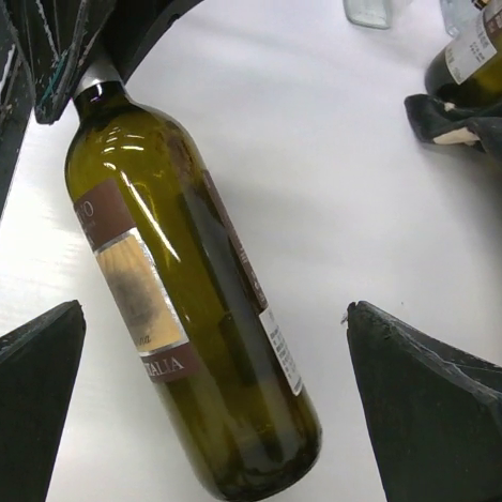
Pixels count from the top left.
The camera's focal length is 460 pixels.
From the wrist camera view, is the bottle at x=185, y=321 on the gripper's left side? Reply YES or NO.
YES

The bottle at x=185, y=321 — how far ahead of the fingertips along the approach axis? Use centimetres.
2.9 centimetres more.

